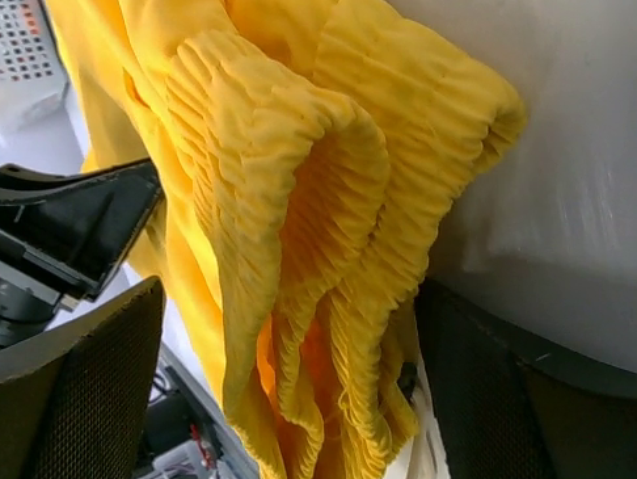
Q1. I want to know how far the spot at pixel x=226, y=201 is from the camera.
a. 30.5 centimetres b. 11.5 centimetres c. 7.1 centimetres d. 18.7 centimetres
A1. b.

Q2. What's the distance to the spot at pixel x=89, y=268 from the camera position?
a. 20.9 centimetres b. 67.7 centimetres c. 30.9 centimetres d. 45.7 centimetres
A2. c.

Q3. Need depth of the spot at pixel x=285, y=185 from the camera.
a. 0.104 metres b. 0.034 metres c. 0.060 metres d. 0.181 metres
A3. a.

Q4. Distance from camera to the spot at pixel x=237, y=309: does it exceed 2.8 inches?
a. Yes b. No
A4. a.

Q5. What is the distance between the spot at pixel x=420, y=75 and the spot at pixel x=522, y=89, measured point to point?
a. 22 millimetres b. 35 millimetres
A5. a.

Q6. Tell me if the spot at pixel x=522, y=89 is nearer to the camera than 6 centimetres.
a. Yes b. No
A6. b.

